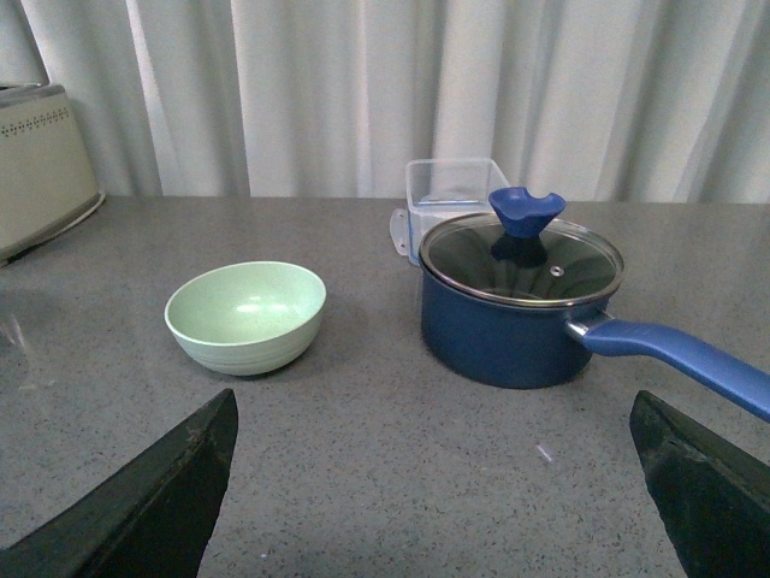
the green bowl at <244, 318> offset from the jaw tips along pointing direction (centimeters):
31.3
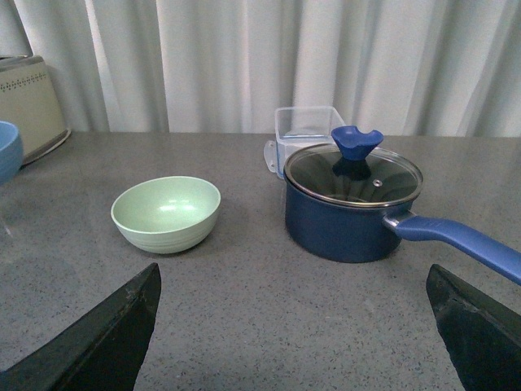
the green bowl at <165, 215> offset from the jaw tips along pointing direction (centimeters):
31.2
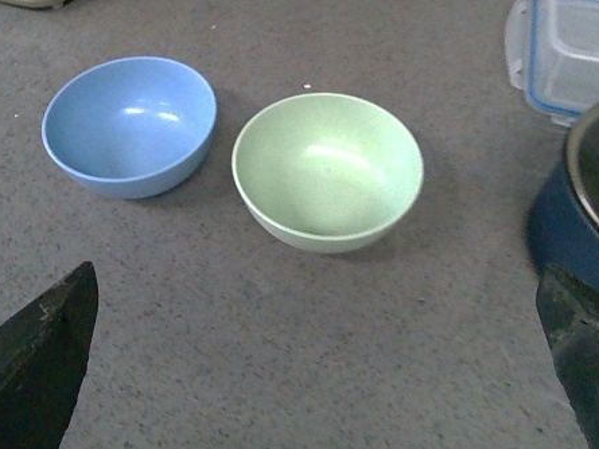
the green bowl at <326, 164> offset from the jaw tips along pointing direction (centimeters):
30.1
